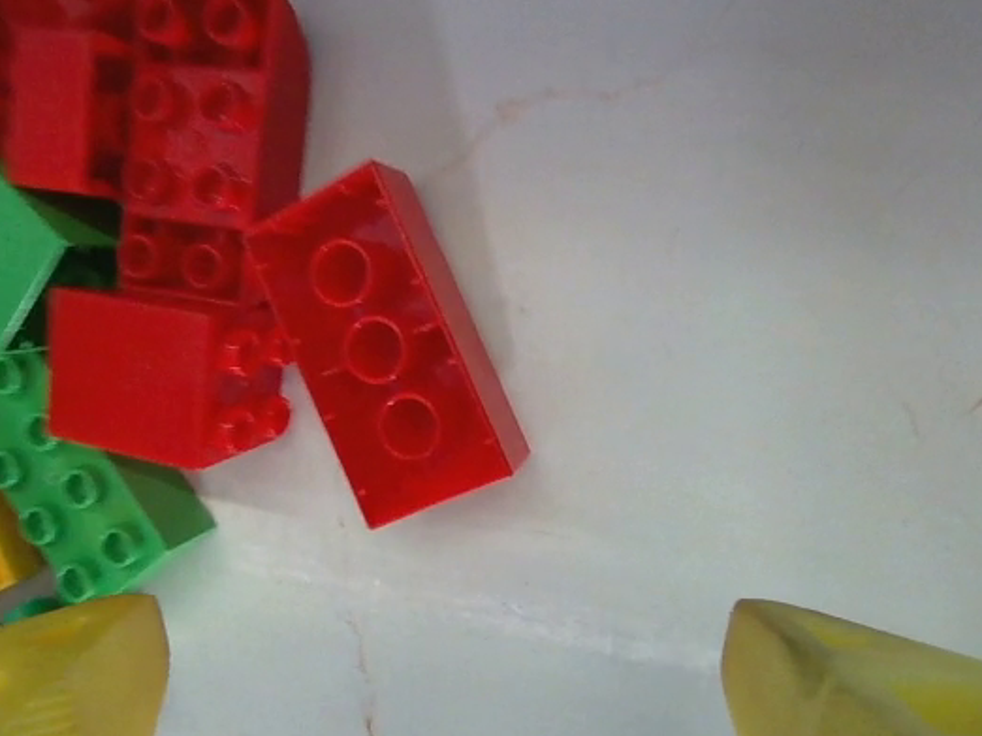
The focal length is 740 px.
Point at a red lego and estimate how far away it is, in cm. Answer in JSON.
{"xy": [362, 292], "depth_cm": 14.0}
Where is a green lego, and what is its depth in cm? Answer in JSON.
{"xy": [19, 245], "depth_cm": 15.2}
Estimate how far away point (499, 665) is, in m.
0.164
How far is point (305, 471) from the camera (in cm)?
17.3
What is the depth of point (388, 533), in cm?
16.8
